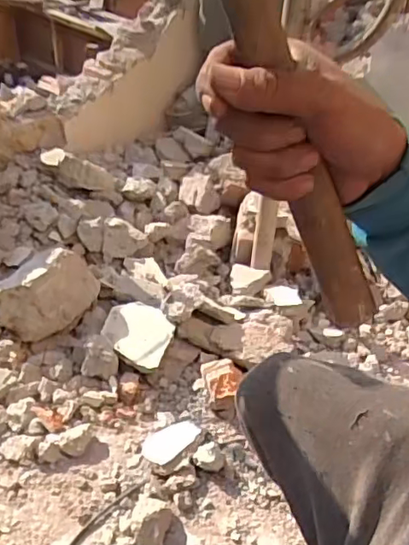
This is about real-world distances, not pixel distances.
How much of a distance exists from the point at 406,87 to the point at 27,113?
3.203ft

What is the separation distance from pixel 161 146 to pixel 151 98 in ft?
0.579

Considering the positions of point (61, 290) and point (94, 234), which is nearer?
point (61, 290)

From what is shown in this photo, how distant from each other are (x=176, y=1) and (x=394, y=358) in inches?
42.65

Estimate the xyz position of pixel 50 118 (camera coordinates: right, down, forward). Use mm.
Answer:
(-364, -364, 1426)

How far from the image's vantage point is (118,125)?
5.157 ft

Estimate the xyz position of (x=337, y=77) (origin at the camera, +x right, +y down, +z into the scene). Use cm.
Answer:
(7.2, -10.5, 31.1)

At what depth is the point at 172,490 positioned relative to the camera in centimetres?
85.8

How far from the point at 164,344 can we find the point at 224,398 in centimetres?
15.9

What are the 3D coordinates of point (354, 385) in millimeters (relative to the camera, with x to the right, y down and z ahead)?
(159, 119, 579)

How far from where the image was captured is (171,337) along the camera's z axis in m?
1.077

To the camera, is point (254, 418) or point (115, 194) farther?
point (115, 194)

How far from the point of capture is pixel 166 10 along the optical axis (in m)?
1.564

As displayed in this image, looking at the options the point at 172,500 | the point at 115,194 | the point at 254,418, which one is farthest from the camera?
the point at 115,194

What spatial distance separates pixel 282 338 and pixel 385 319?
27.7 cm

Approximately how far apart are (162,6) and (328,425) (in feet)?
4.401

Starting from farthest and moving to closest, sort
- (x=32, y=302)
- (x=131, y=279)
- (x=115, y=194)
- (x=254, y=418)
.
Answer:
(x=115, y=194)
(x=131, y=279)
(x=32, y=302)
(x=254, y=418)

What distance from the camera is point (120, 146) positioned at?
1.503 metres

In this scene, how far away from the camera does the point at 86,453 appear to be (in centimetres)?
92.8

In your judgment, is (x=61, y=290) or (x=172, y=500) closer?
(x=172, y=500)

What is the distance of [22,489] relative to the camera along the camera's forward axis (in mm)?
874

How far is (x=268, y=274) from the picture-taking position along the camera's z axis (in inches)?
48.78

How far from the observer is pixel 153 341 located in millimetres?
1065
